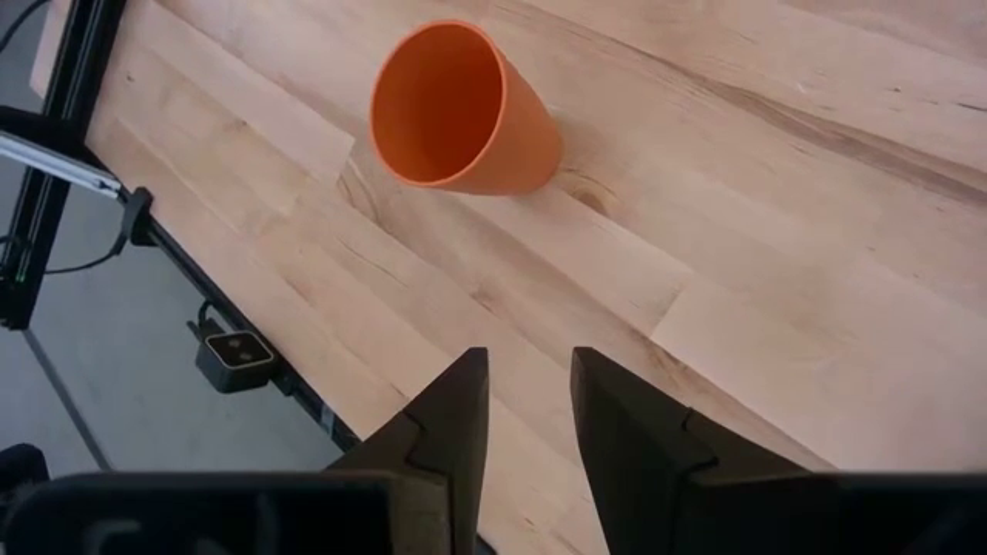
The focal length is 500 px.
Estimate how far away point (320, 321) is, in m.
0.415
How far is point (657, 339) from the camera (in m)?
0.286
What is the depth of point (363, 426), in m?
0.392
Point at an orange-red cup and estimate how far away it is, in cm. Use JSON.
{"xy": [464, 133], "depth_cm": 31.2}
